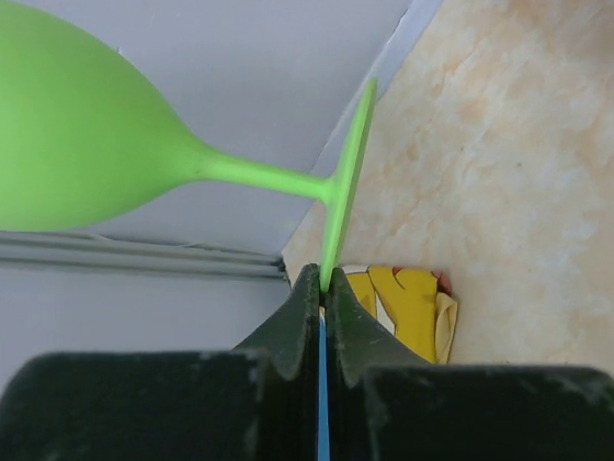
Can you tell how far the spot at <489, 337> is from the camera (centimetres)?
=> 31.6 centimetres
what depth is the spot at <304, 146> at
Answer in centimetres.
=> 53.6 centimetres
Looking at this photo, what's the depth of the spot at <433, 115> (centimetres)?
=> 39.2 centimetres
